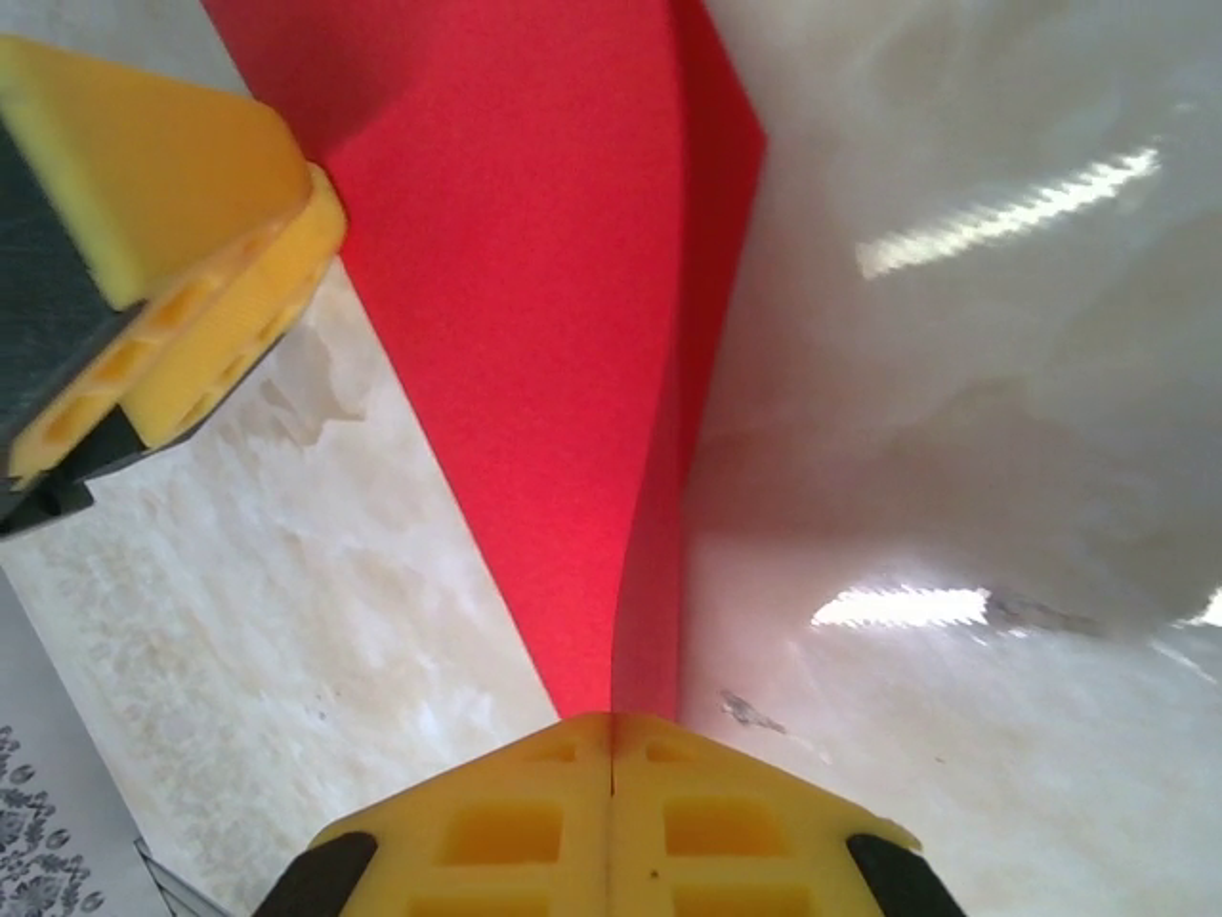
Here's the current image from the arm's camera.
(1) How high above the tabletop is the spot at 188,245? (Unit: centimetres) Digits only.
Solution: 4.7
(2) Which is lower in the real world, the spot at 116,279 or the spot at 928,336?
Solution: spot at 928,336
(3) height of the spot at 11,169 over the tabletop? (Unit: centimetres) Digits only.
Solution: 6.2
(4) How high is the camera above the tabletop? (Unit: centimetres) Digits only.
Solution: 9.2
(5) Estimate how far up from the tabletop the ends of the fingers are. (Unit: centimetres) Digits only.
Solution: 3.7
